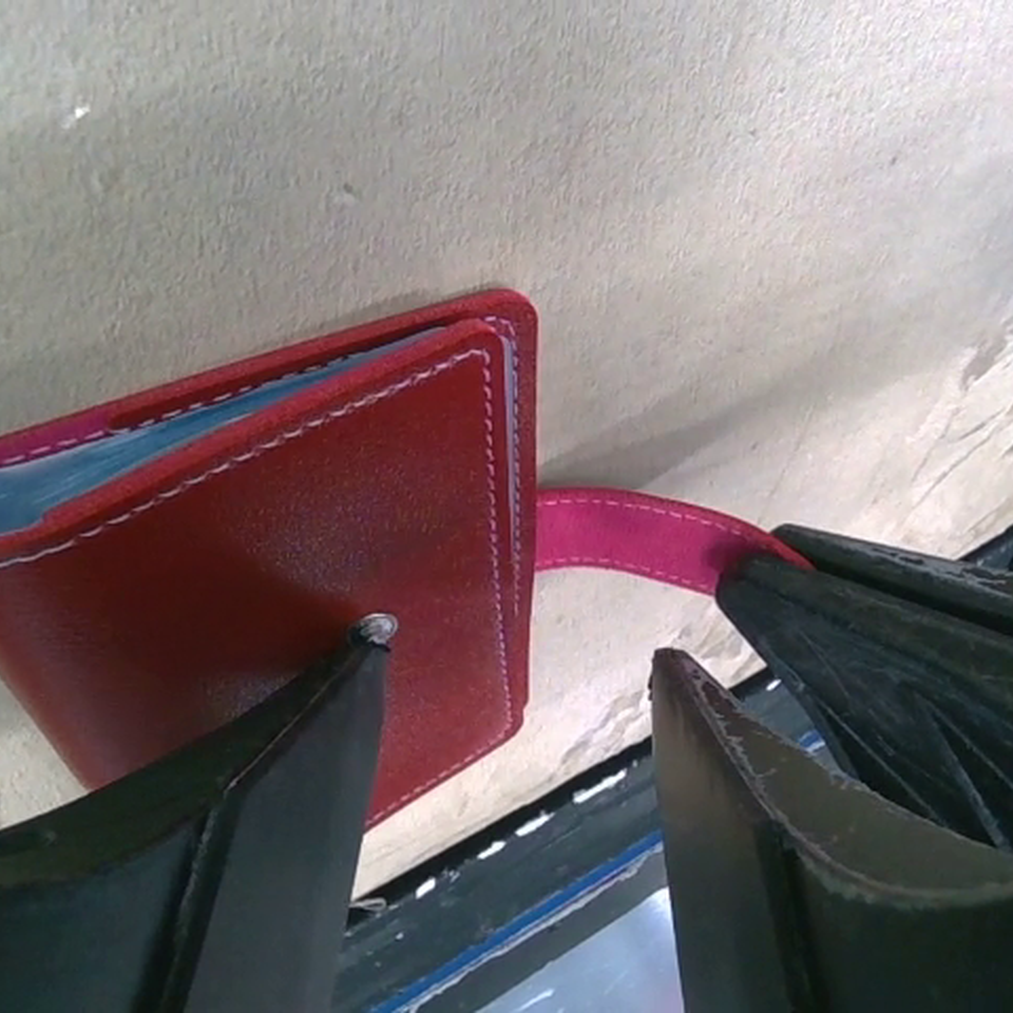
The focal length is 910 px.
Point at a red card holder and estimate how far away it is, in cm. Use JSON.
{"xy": [153, 585], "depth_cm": 11.0}
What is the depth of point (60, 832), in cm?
7.3
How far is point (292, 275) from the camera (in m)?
0.110
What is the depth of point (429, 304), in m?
0.124
